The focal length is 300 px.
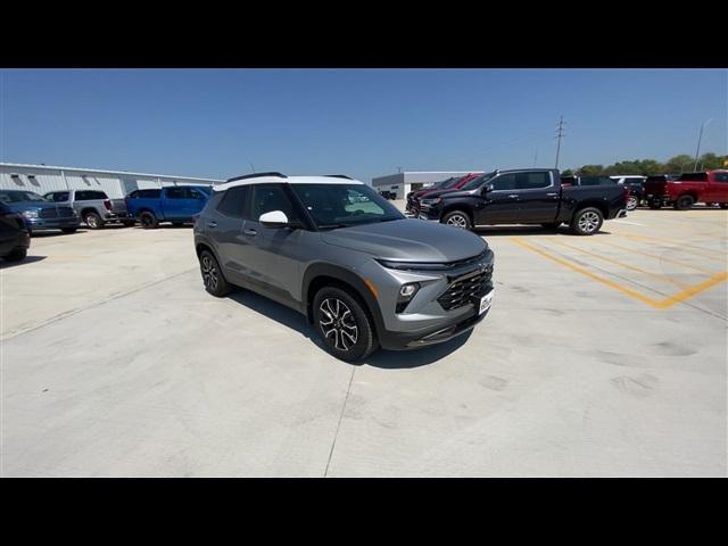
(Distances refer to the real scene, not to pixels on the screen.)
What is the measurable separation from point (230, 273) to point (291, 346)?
1707 millimetres

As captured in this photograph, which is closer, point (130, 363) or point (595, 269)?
point (130, 363)

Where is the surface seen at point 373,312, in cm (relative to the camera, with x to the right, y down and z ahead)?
(8, 32, 248)

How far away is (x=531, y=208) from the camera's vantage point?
30.8 feet

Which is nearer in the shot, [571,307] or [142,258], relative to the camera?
[571,307]

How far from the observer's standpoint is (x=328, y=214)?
126 inches

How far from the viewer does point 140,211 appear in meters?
14.1

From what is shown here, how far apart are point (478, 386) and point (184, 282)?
5.24 m

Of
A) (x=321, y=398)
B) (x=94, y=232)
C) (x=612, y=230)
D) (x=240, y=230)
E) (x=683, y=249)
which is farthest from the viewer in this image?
(x=94, y=232)

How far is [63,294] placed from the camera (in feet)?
16.6

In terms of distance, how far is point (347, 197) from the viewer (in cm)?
363

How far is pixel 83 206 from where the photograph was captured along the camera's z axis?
14305mm

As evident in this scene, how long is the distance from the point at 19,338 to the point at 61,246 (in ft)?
28.3

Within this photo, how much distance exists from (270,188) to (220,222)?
1176 millimetres

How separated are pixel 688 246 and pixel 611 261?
3317 millimetres

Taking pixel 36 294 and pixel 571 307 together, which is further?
pixel 36 294

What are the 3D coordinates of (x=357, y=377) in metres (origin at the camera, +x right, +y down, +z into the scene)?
(-0.05, 0.90, 2.62)

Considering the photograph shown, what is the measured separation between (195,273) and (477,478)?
614 cm

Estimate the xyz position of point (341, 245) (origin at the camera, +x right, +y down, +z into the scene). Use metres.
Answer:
(-0.20, -0.25, 2.68)

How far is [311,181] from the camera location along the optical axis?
357 centimetres

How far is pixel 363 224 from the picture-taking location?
3.18 metres

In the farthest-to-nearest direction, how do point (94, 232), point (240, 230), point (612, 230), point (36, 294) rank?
point (94, 232), point (612, 230), point (36, 294), point (240, 230)

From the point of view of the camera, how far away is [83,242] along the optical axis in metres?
10.4
